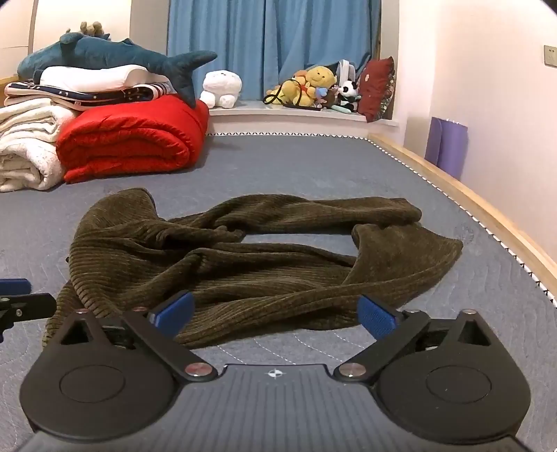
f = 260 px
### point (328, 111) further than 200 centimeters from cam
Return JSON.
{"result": false}

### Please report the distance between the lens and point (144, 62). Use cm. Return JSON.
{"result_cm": 75.5}

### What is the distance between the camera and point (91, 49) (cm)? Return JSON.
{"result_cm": 68.6}

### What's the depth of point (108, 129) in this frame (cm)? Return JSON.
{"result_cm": 67.3}

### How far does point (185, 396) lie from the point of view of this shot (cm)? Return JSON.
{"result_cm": 4.7}

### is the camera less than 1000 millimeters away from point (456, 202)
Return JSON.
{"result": true}

